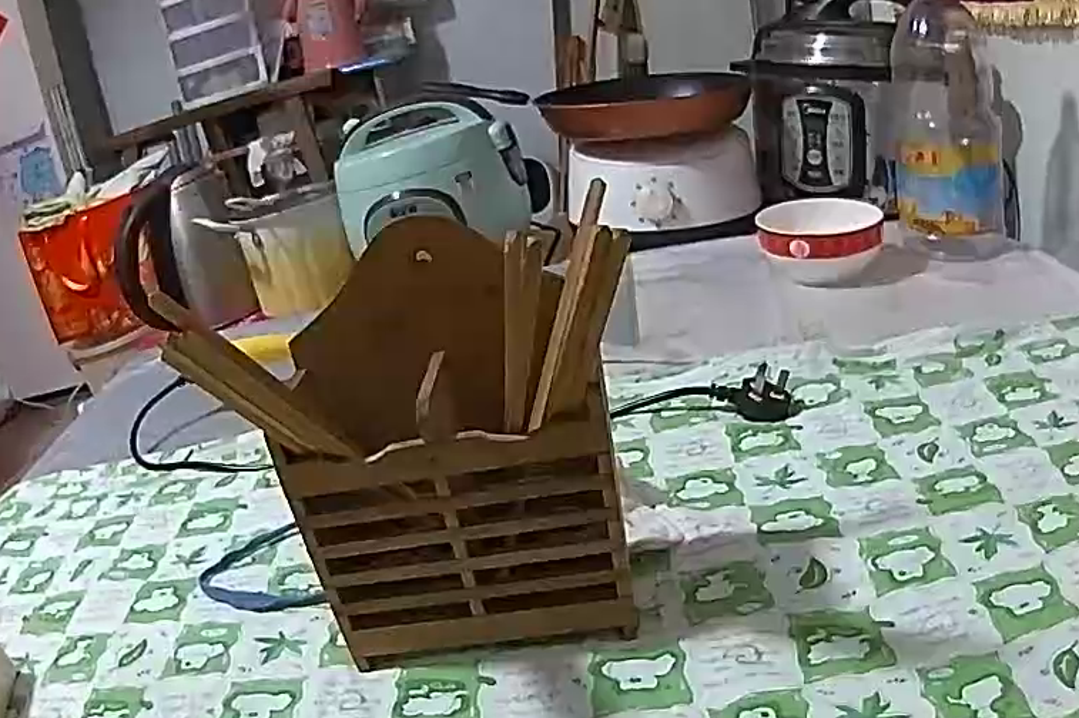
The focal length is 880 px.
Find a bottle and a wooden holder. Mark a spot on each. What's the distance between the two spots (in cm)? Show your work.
Bottle: pixel (940, 101), depth ≈ 72.6 cm
Wooden holder: pixel (481, 539), depth ≈ 39.2 cm
Gap across the image ≈ 55.7 cm
Depth gap = 72.6 - 39.2 = 33.4 cm
Straight-line distance = sqrt(gap across the image^2 + depth gap^2) = sqrt(55.7^2 + 33.4^2) = 64.9 cm
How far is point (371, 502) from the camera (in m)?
0.378
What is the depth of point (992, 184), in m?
0.733
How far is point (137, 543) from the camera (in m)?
0.564
